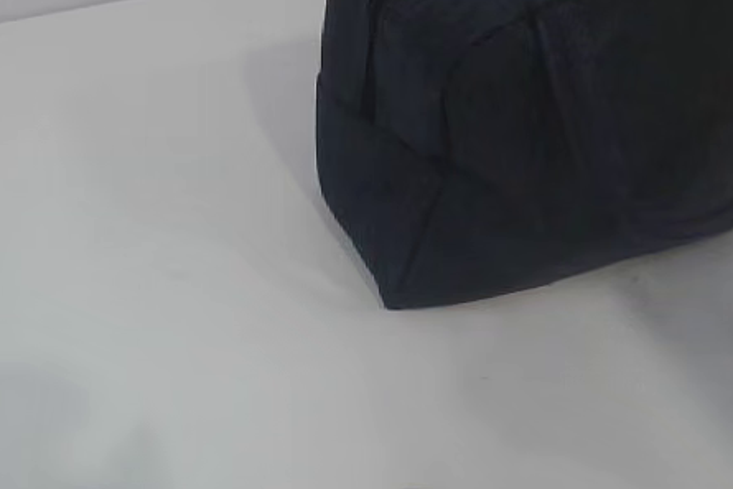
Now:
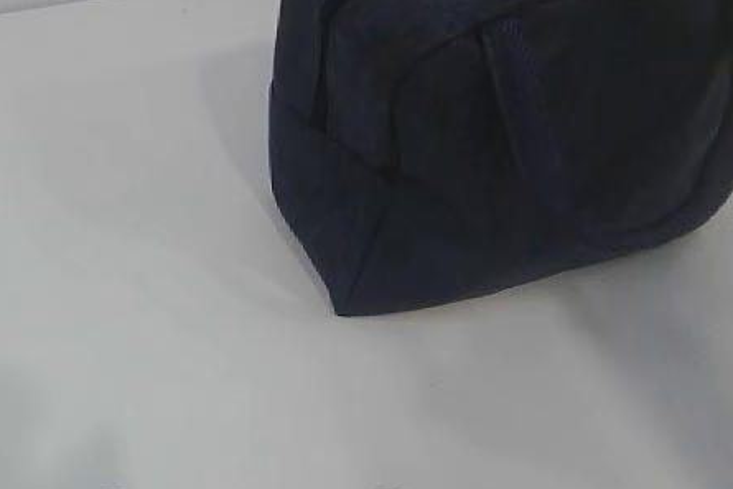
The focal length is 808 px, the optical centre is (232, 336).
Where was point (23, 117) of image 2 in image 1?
[72, 115]
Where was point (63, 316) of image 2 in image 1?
[111, 310]
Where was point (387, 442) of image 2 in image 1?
[436, 435]
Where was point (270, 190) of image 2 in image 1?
[318, 184]
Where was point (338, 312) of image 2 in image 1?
[387, 304]
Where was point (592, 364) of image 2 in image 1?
[648, 358]
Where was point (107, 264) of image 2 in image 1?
[154, 258]
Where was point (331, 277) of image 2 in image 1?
[379, 270]
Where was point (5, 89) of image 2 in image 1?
[54, 88]
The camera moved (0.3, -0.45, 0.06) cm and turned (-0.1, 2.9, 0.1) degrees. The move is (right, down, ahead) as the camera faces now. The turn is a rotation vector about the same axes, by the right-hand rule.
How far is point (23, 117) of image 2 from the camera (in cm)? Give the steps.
In image 1: (72, 115)
Lens distortion: small
Corrected for the turn = (72, 115) rotated by (0.1, -2.9, -0.1) degrees = (29, 111)
Disparity in x = 29 - 23 = 6 px, too small to triangulate
Depth ≈ 55.0 cm
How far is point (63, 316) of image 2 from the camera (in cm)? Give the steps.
In image 1: (111, 310)
Lens distortion: small
Corrected for the turn = (111, 310) rotated by (0.1, -2.9, -0.1) degrees = (69, 309)
Disparity in y = 309 - 316 = -7 px, too small to triangulate
Depth ≈ 44.4 cm
